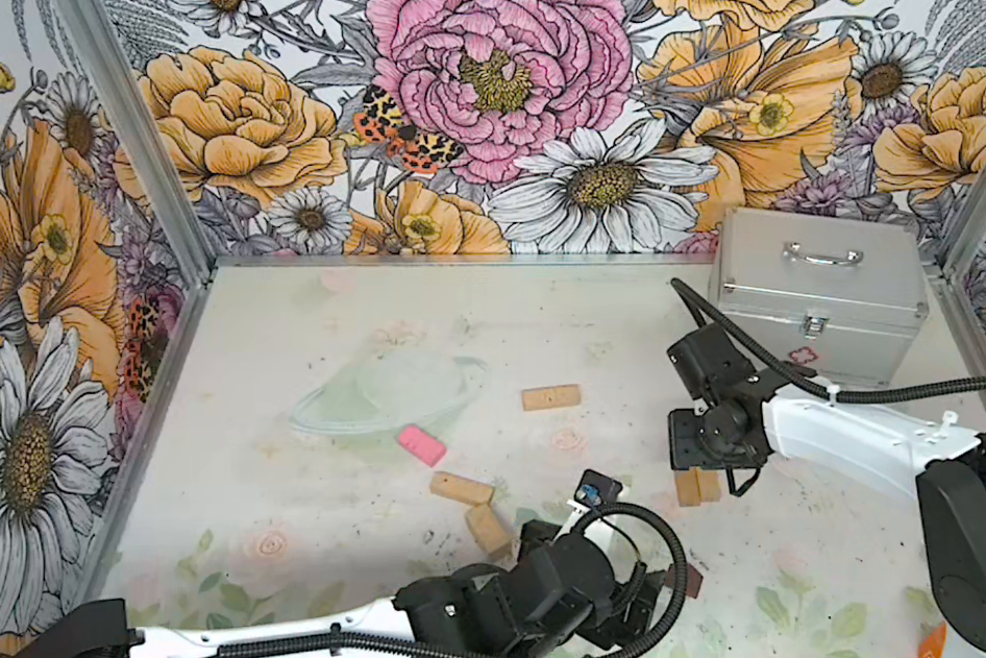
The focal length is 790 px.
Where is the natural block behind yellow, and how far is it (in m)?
(544, 397), 1.059 m
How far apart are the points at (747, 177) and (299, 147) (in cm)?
64.6
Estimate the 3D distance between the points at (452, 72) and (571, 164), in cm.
21.6
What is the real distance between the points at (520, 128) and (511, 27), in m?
0.148
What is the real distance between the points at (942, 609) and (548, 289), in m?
0.769
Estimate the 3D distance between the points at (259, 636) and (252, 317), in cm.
75.8
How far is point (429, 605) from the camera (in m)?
0.577
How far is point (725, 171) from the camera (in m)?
1.157
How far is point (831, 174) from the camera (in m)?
1.160
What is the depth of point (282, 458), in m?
1.015
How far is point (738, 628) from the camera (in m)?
0.879
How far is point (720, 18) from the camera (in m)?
0.976
